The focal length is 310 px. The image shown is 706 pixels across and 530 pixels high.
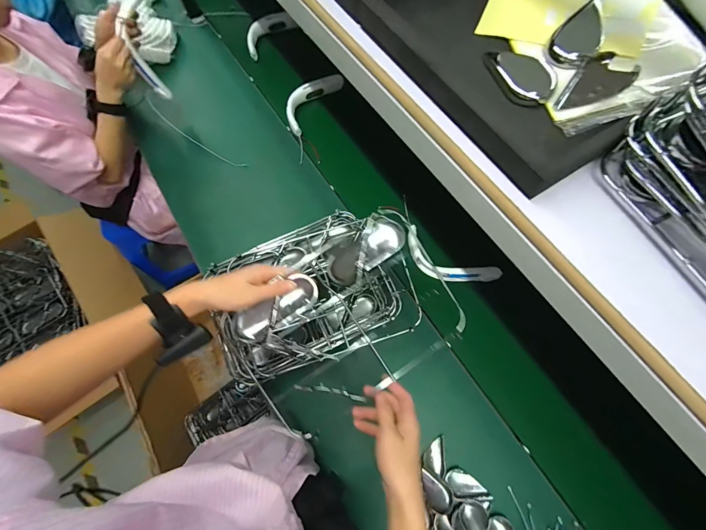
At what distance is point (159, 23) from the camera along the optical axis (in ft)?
3.469

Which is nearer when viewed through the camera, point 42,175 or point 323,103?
point 42,175

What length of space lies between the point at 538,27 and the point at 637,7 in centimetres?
9.5

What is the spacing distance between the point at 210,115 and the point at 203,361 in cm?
100.8

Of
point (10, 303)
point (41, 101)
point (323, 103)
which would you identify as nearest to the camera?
point (41, 101)

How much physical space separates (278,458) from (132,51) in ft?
3.120

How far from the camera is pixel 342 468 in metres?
0.619

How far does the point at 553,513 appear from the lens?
1.951 ft

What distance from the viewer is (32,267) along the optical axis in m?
1.150

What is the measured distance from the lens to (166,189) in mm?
856

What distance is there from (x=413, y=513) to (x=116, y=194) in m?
1.089

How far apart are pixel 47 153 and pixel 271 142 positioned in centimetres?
49.8

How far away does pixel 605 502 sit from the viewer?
70.1 cm

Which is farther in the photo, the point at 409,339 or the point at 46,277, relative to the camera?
the point at 46,277

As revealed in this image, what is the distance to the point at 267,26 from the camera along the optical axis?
104.7 centimetres

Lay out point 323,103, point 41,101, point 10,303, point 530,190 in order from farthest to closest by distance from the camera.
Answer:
point 10,303
point 323,103
point 41,101
point 530,190

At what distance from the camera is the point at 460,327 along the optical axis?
50.5cm

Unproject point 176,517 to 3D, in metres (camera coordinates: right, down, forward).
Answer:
(-0.130, 0.186, 0.230)

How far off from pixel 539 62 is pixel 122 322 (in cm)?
54.8

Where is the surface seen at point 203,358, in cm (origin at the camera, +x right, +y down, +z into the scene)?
(-66.2, 41.4, 138.4)

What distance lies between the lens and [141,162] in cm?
97.2

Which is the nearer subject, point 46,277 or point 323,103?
point 323,103

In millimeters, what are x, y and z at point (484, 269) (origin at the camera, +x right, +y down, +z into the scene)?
(308, 12, 731)
